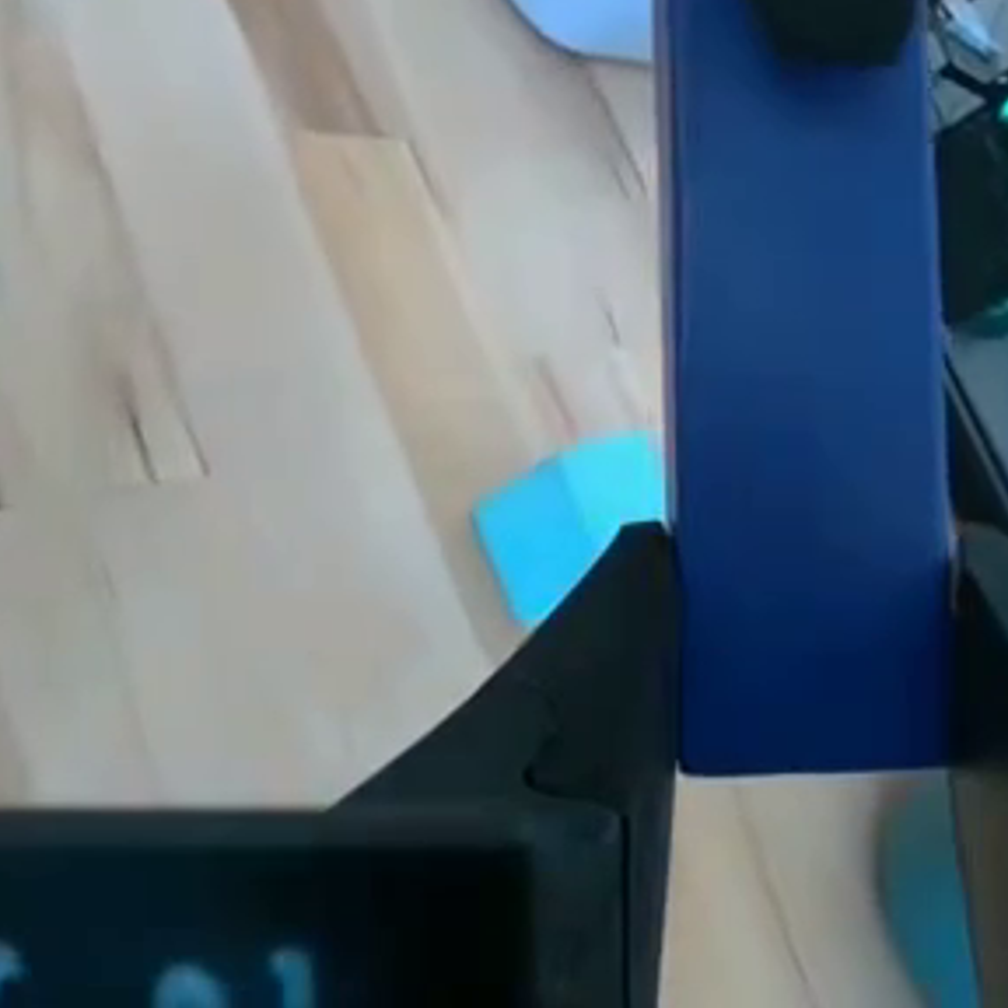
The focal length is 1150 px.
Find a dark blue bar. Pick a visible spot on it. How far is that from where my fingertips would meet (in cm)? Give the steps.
Where the fingertips would meet: at (774, 584), depth ≈ 10.9 cm
Dark blue bar: at (799, 141), depth ≈ 10.1 cm
Forward = object depth - fingertip depth = 10.1 - 10.9 = -0.8 cm
Right of the fingertips ≈ 0.1 cm
Down from the fingertips ≈ -4.0 cm
Total distance = √(forward² + right² + down²) = √((-0.8)² + 0.1² + (-4.0)²) = 4.1 cm
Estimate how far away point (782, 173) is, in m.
0.10
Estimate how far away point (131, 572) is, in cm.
18.6
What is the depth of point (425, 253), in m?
0.27
